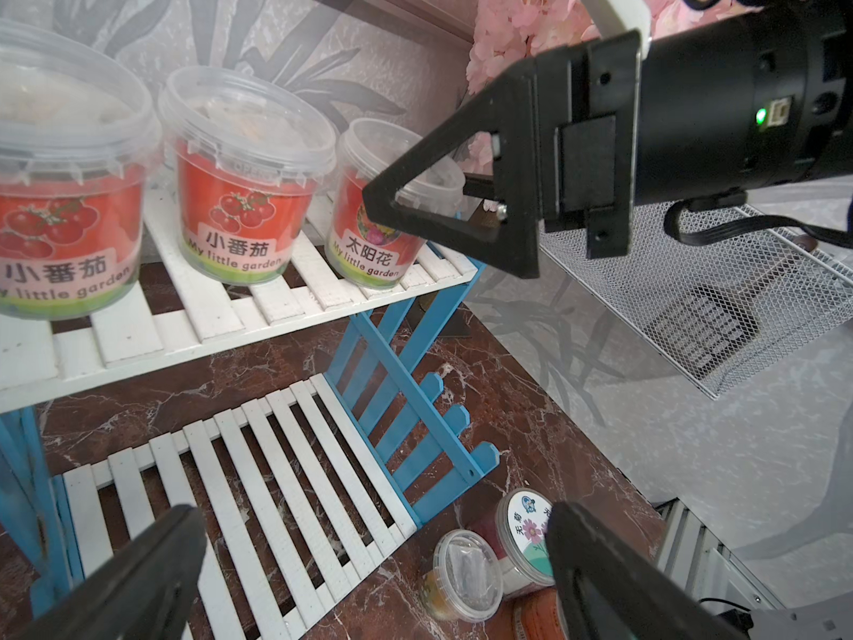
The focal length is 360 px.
The gap from the gripper tips to the sunflower label at pixel (x=365, y=257) is around 13 cm.
